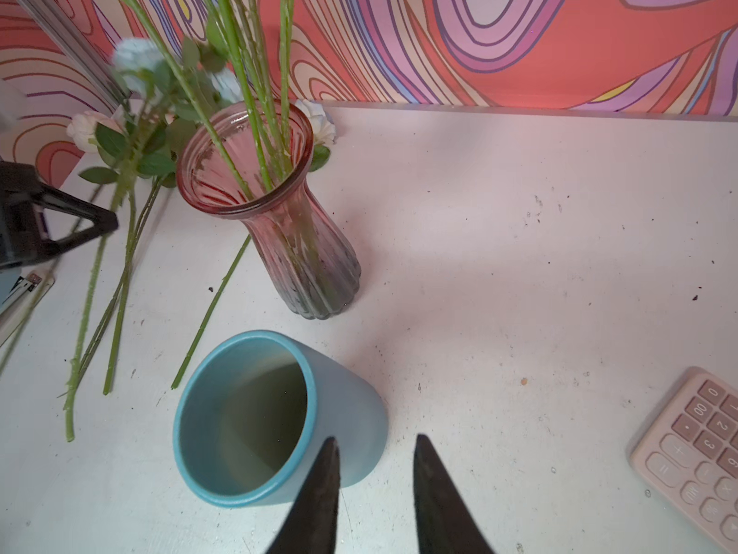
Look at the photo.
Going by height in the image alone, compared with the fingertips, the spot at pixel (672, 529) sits lower.
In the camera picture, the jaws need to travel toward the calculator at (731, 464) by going down.
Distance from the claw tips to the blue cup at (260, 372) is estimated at 12.3cm.
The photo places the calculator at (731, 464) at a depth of 26.5cm.
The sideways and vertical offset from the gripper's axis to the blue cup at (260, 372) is 7.2cm left and 5.0cm down.
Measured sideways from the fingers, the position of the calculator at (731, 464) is 30.5cm right.
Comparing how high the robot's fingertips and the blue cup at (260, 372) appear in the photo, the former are lower.
